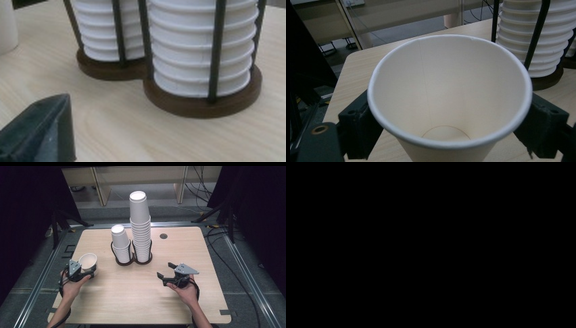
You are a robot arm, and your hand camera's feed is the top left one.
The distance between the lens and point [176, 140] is 21.4 cm.
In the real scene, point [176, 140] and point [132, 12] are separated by 12.5 cm, point to point.
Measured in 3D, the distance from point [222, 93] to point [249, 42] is 4.6 cm.
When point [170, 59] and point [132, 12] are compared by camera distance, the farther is point [132, 12].
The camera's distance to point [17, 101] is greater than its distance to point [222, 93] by 5.0 cm.
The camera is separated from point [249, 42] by 22.9 cm.
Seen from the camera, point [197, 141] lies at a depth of 21.1 cm.
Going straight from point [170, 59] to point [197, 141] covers 6.6 cm.
